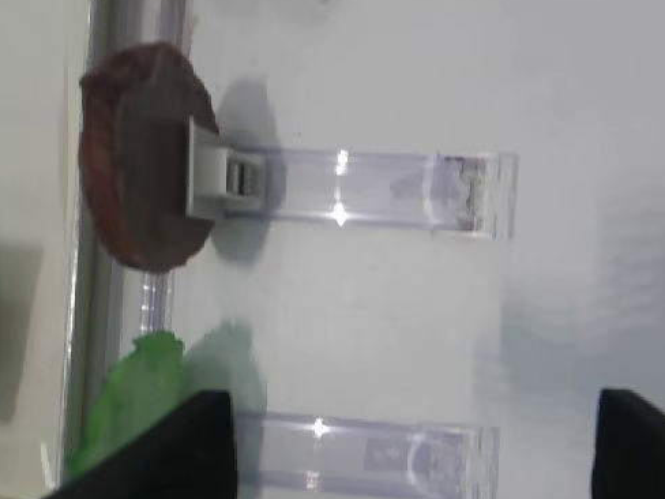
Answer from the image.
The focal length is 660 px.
[request] sideways move needed to align with the lettuce near (132, 394)? (Unit: inches)
[reply] The horizontal offset in the image from the tool tip to the lettuce near (132, 394) is 4.2 inches left.
[request] Going 2 inches along the direction the fingers point: short of the lettuce near (132, 394) still? (yes/no)
[reply] yes
